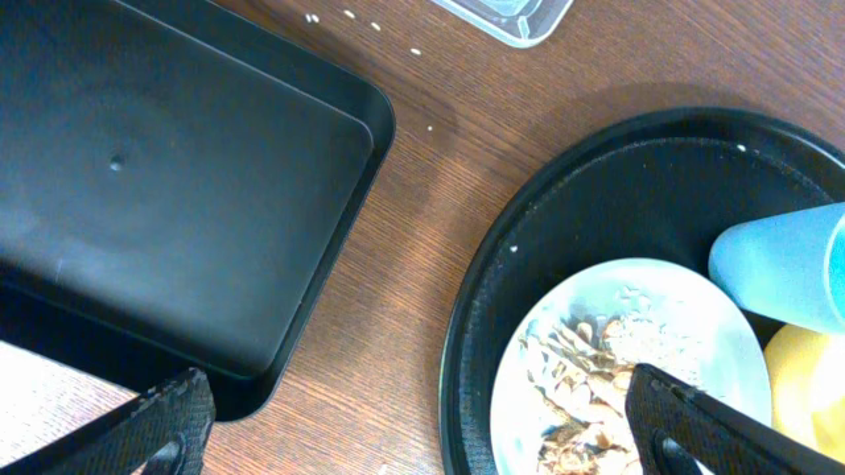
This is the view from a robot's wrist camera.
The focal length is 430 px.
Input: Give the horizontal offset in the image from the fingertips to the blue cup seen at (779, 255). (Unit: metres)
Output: 0.197 metres to the right.
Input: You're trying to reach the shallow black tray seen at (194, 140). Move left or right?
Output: Left.
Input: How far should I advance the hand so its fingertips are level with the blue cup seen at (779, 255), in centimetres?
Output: 13.6 centimetres.
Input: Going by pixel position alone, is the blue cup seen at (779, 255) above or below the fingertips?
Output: Above.
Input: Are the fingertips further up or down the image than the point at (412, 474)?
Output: Up.
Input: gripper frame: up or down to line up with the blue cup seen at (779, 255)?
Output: Down.
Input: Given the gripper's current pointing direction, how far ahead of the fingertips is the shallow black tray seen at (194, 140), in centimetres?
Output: 17.4 centimetres.
